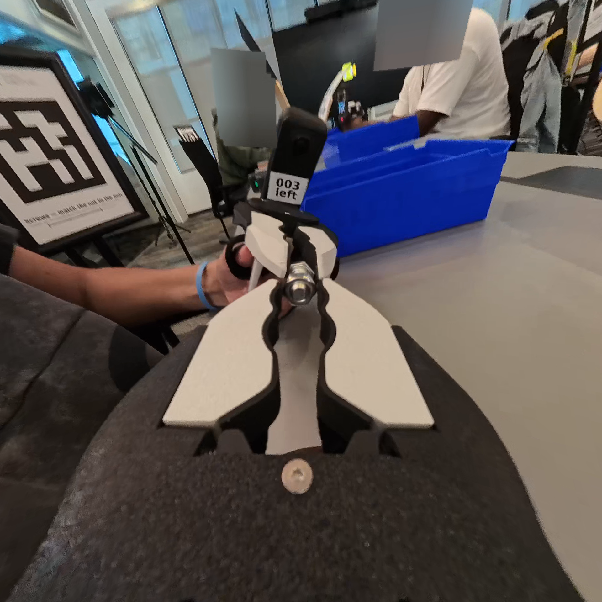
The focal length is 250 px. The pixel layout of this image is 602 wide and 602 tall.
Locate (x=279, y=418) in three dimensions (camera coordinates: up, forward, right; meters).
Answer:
(-0.093, 0.201, -0.017)

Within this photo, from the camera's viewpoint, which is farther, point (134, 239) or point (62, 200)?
point (134, 239)

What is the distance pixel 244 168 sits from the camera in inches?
82.42

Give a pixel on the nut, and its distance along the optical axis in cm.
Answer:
(298, 288), 13.1 cm

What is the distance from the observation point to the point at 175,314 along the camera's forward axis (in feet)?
1.244

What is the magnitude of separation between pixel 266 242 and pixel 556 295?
0.273 m

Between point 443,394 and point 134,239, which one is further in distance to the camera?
point 134,239

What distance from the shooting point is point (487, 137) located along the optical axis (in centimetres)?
106.4

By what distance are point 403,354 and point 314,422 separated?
0.134 metres

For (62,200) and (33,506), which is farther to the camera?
(62,200)

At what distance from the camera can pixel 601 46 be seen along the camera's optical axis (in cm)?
73.8

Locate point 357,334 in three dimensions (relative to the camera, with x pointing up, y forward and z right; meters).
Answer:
(-0.012, 0.090, 0.020)

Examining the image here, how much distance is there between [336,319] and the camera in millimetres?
98

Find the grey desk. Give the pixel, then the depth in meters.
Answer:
(488, 276), 0.281 meters

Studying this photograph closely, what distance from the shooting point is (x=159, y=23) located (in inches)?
142.56

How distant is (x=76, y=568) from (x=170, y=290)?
34.6 cm

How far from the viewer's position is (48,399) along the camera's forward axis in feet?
0.648

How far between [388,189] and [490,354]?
24.2 centimetres

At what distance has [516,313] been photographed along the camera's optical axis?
23.0 centimetres
